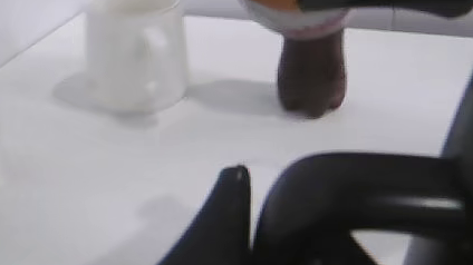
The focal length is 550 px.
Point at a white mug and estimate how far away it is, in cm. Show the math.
Position in the image: (137, 67)
Edges: (86, 50), (185, 50)
Span in pixels = 185 - 86 = 99 px
Physical span ≈ 8.2 cm
Depth = focal length · physical span / span in pixels = 550 · 8.2 / 99 = 45.6 cm
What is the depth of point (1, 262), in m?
0.314
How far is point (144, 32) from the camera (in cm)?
43.6
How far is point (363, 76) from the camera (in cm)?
53.8
